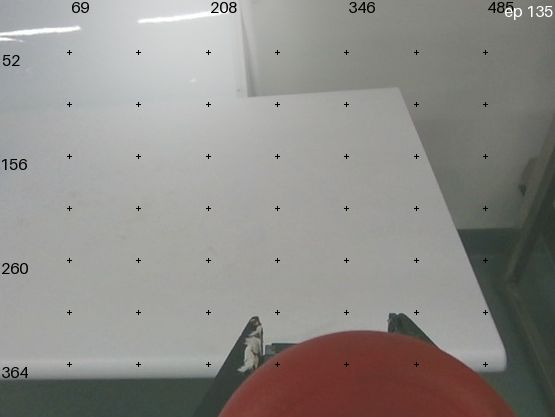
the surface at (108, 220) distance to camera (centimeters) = 49.5
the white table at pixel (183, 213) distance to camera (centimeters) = 49.0
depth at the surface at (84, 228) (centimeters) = 48.7
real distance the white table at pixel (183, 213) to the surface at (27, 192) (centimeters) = 22.1
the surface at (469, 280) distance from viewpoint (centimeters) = 37.9
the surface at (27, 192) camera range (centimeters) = 55.6
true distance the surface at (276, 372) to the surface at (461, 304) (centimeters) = 33.3
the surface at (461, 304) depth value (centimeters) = 35.9
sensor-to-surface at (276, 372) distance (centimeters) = 7.0
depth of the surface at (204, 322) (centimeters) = 36.7
